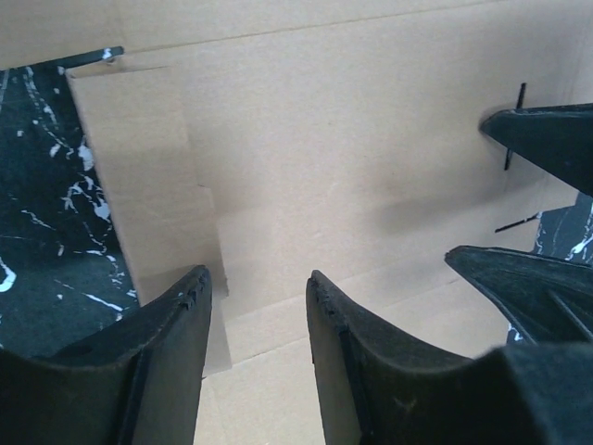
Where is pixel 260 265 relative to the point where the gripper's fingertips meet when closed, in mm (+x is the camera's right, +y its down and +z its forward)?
(-3, 2, 49)

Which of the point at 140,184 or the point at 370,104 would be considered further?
the point at 370,104

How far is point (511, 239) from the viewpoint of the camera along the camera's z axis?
27.8cm

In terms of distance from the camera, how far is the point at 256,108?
0.163 metres

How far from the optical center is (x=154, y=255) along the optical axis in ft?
0.471

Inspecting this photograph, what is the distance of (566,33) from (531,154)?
0.065 m

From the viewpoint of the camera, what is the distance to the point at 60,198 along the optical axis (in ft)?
0.472

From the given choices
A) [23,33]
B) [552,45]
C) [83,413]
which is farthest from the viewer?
[552,45]

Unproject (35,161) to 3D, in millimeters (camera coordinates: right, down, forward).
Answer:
(-93, -22, 135)

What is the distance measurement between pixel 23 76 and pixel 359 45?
12.8 cm

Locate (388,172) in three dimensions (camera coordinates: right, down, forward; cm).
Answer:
(4.6, -2.5, 20.7)

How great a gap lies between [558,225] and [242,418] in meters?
0.252

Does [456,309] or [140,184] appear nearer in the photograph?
[140,184]

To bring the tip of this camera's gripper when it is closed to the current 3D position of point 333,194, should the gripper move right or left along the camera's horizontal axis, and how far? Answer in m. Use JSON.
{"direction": "right", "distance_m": 0.032}

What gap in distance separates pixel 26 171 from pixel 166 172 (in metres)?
0.052

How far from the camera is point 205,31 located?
142 mm

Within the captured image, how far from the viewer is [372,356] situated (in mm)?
68

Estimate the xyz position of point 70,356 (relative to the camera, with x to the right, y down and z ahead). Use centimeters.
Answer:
(-3.9, 2.3, 6.6)

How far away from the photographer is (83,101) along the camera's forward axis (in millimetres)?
116

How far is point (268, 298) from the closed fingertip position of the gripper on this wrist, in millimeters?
63

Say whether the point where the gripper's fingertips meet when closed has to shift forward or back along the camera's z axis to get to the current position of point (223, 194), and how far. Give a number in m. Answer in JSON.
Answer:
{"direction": "forward", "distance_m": 0.024}

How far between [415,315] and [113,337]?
22.4cm

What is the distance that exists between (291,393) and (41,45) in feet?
0.727

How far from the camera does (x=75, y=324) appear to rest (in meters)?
0.168

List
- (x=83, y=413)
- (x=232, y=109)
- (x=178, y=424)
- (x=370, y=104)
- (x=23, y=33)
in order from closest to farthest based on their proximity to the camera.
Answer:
(x=83, y=413) → (x=178, y=424) → (x=23, y=33) → (x=232, y=109) → (x=370, y=104)

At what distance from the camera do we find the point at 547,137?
0.209 m

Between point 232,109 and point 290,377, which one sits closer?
point 232,109
